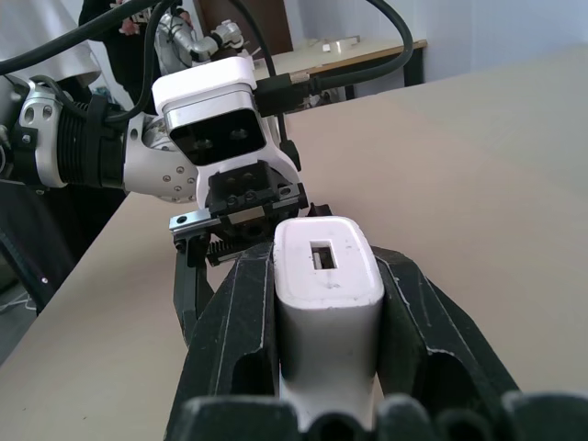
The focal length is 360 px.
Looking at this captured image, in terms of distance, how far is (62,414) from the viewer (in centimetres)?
18.6

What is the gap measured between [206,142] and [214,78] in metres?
0.030

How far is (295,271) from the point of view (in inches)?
3.03

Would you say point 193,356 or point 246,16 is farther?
point 246,16

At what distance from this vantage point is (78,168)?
242mm

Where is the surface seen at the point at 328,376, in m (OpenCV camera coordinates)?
(0.009, 0.034, 0.078)

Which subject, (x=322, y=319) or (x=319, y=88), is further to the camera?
(x=319, y=88)

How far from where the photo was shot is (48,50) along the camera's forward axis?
0.611 feet

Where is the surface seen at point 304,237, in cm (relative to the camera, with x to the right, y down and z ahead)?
(0.4, 0.4, 8.7)

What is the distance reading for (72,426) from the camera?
179mm

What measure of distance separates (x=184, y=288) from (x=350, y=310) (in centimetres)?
12.1

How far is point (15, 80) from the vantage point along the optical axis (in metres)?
0.227

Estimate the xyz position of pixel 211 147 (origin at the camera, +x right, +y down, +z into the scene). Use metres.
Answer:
(-0.038, -0.036, 0.179)

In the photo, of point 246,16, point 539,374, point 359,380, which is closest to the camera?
point 359,380

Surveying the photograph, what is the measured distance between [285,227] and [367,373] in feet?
0.126

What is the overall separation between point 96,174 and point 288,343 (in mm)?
221

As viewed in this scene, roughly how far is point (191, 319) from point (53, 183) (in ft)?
0.515

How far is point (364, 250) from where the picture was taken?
82 mm

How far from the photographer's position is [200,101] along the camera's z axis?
158 millimetres

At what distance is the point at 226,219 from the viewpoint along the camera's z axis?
0.617ft

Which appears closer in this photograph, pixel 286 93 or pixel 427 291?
pixel 427 291

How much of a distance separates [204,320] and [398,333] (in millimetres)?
35

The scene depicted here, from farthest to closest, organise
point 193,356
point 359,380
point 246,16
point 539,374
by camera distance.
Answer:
point 246,16
point 539,374
point 359,380
point 193,356
